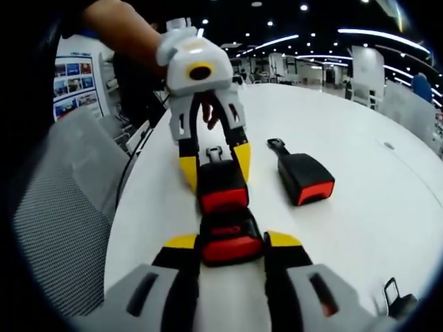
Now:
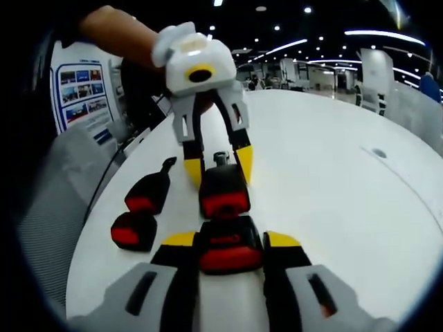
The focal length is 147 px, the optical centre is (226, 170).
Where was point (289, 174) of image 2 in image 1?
[339, 161]
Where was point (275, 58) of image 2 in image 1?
[263, 52]
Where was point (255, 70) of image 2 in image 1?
[243, 64]
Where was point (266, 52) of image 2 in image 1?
[255, 47]
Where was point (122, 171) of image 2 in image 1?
[142, 164]
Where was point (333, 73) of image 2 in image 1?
[321, 68]
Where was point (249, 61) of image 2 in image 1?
[237, 55]
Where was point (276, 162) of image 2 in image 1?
[324, 151]
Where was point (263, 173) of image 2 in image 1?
[321, 161]
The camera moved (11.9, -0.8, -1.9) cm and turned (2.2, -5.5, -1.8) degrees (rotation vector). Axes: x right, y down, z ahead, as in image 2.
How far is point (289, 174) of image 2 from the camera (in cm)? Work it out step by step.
Match in image 1: (339, 161)
Lens distortion: too large to triangulate
Depth by eye ~ 19.3 cm
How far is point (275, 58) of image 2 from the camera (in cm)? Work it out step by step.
Match in image 1: (263, 52)
Lens distortion: too large to triangulate
Depth by eye ~ 456.6 cm
